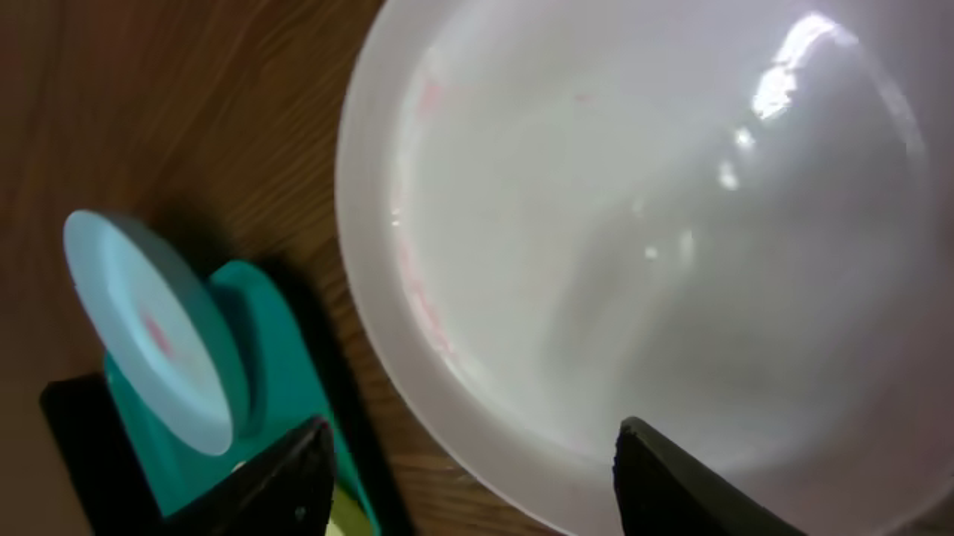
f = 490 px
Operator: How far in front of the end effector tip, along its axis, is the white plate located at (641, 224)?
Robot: 0.058 m forward.
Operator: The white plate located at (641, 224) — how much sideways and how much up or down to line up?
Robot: Needs 0.048 m to the right and 0.025 m up to point at the white plate located at (641, 224).
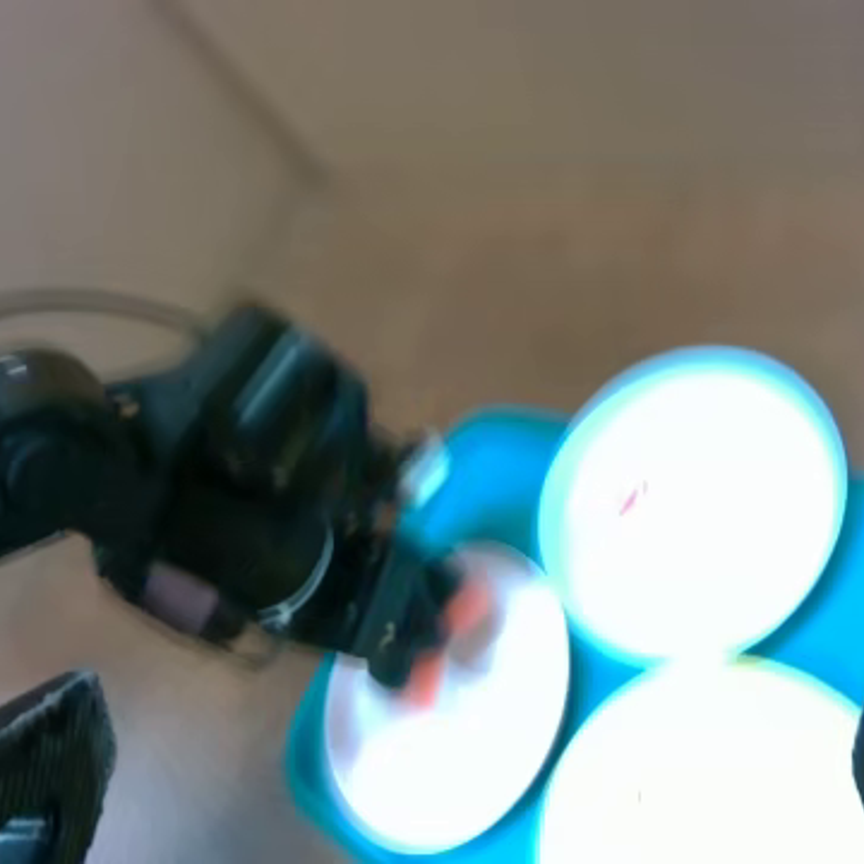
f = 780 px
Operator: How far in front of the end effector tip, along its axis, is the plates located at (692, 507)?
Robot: 0.333 m forward.
